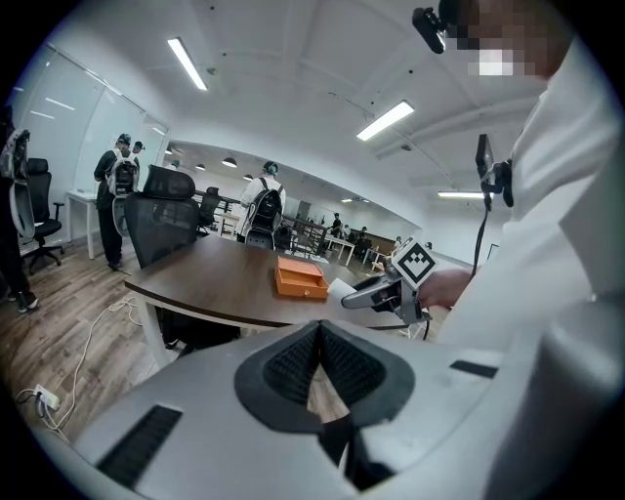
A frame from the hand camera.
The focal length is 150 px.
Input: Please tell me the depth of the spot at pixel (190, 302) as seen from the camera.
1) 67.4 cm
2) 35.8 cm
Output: 2)
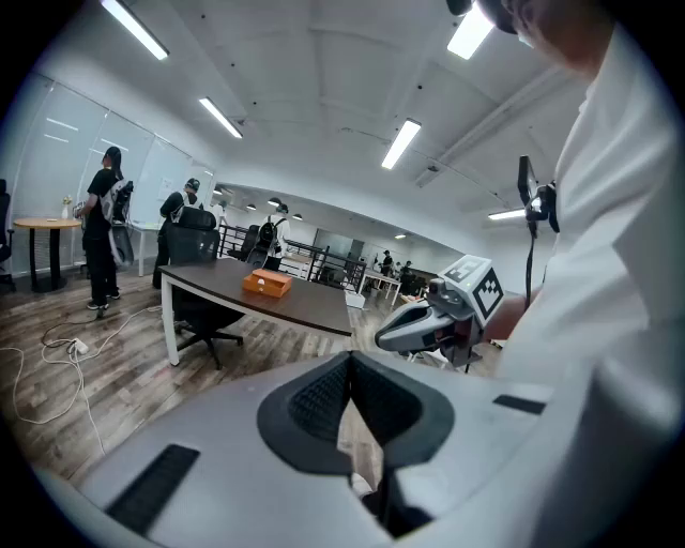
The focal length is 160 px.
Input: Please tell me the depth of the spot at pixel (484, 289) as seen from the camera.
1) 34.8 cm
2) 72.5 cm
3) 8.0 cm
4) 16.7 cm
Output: 4)
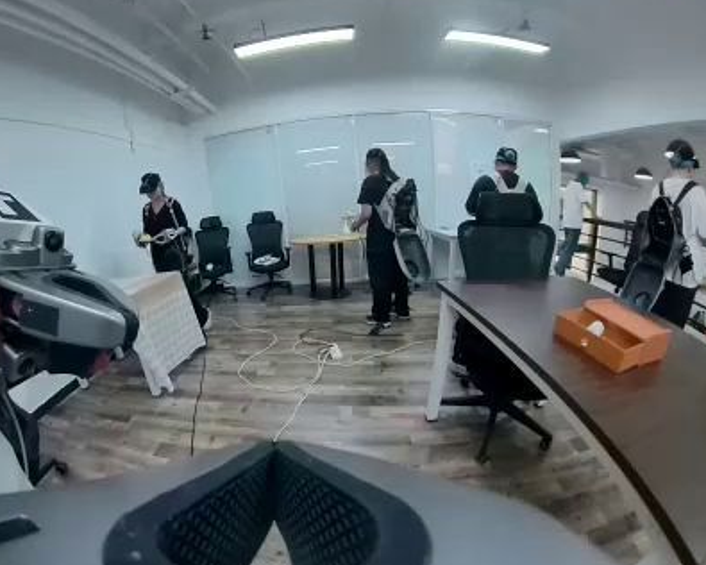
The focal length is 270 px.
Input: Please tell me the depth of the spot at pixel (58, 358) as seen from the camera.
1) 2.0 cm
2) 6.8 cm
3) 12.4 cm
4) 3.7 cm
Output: 3)
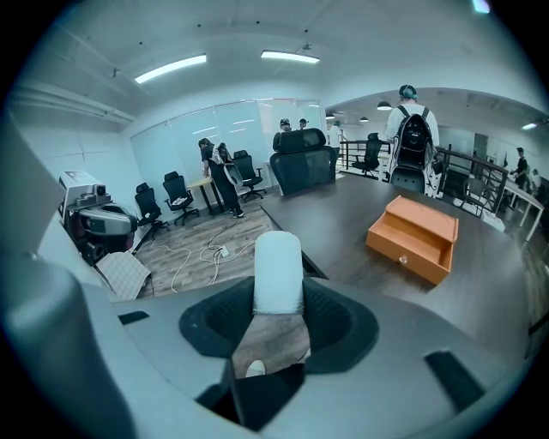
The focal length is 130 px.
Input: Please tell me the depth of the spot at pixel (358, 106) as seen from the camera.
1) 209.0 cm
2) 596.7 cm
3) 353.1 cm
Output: 3)
